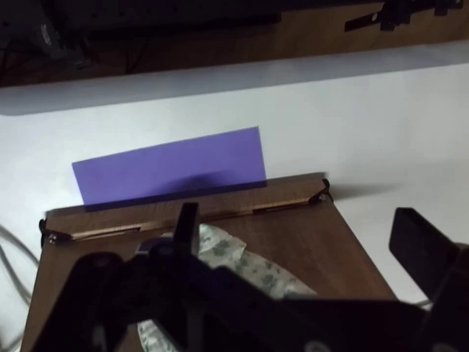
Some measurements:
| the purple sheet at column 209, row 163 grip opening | 7cm. |
